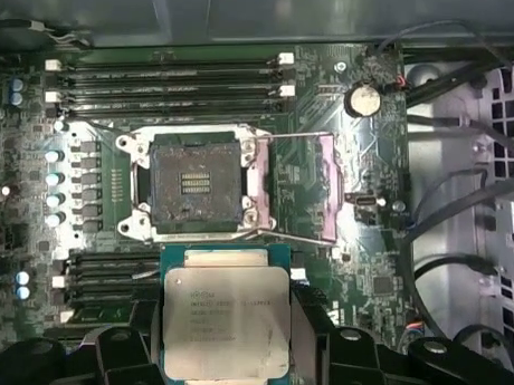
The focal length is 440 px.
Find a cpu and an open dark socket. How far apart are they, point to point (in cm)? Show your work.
Cpu: pixel (224, 317), depth ~ 15.1 cm
Open dark socket: pixel (193, 183), depth ~ 29.0 cm
Offset in the image plane ~ 3.3 cm
Depth offset = 29.0 - 15.1 = 13.9 cm
Straight-line distance = sqrt(offset in the image plane**2 + depth offset**2) = sqrt(3.3**2 + 13.9**2) = 14.3 cm
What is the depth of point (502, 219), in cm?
22.0
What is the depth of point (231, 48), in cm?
29.5
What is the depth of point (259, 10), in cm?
23.3
